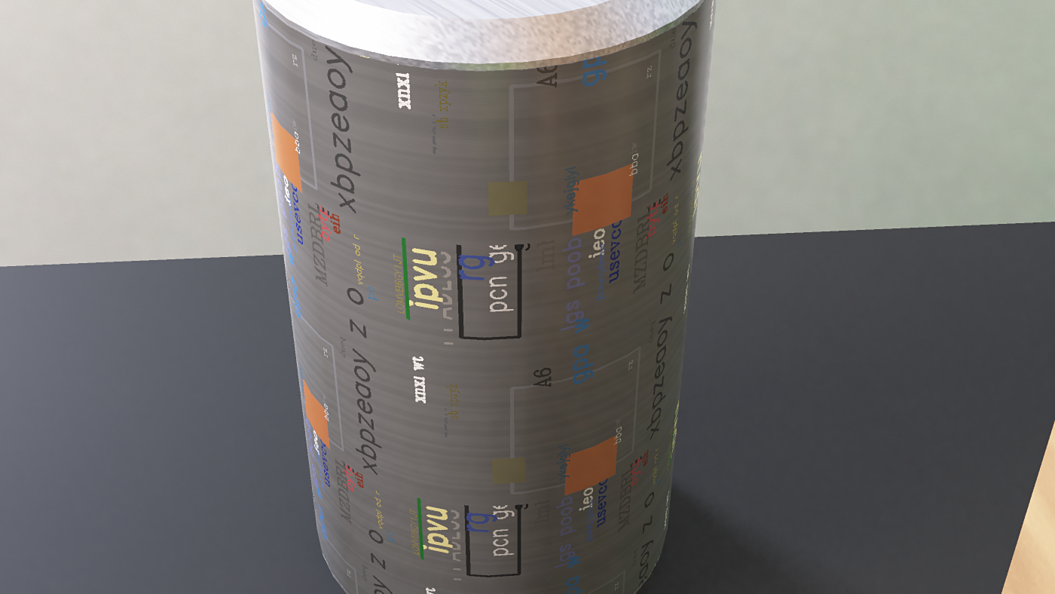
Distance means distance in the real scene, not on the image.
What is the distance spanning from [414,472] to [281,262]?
129 mm

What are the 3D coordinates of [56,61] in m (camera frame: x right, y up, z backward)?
(-0.181, 0.090, -0.563)

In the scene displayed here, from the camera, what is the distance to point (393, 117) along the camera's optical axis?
189mm

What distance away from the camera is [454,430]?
0.221m

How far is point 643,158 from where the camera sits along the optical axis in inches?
7.89

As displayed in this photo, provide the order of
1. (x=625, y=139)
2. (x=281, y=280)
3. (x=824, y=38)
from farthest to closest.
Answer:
(x=824, y=38), (x=281, y=280), (x=625, y=139)

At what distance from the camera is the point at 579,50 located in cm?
18.4

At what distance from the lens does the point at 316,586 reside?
0.269 m

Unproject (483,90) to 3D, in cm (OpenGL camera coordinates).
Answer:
(-0.6, 2.6, -18.4)

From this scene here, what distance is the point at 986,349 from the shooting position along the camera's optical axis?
322 mm

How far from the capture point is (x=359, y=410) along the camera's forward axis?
22.7 cm

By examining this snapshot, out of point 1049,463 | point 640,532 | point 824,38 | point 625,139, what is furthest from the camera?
point 824,38

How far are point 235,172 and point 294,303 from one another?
0.382 m

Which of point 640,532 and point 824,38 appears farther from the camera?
point 824,38

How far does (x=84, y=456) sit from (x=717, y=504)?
127 mm

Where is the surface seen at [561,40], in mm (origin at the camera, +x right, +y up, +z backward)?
(4, 32, -184)

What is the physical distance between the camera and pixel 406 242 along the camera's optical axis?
0.659 feet

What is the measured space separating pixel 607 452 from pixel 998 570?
3.51 inches

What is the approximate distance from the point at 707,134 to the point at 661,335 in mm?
390

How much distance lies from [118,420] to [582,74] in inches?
6.22

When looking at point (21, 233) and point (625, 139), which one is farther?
point (21, 233)

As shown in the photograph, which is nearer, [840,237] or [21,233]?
[840,237]

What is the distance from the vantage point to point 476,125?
18.7 centimetres
